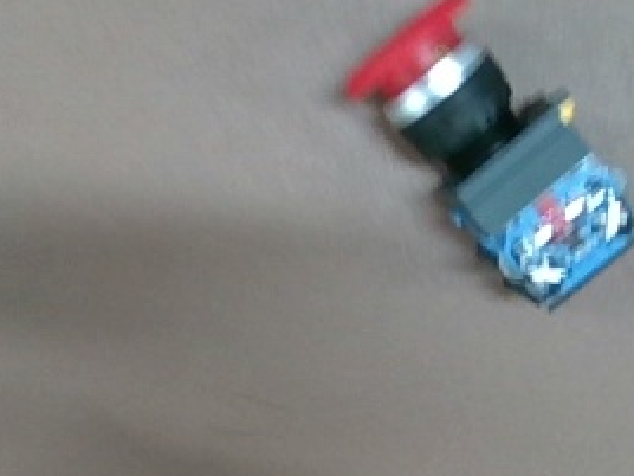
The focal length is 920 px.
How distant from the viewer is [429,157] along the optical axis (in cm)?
24.1

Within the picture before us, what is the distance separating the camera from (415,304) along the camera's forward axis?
0.26m

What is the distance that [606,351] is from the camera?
26.4 cm

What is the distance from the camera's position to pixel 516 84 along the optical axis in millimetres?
257

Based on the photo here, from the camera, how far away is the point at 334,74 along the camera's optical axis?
25.6 cm

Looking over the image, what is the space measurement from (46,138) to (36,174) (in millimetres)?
10

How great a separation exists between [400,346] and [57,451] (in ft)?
0.35

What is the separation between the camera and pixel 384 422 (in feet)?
0.87

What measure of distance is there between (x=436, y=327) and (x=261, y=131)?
0.242ft

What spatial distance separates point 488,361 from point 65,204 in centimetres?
12.8

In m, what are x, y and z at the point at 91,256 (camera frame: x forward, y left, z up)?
(0.259, 0.065, -0.005)

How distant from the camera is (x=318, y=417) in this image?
0.864 feet

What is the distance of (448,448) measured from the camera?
0.27 metres

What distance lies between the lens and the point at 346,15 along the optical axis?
0.837 feet

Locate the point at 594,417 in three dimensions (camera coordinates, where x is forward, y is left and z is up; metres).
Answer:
(0.265, -0.079, -0.052)

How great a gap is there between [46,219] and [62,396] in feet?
0.17

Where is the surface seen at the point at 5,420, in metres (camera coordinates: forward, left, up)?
(0.261, 0.092, -0.054)
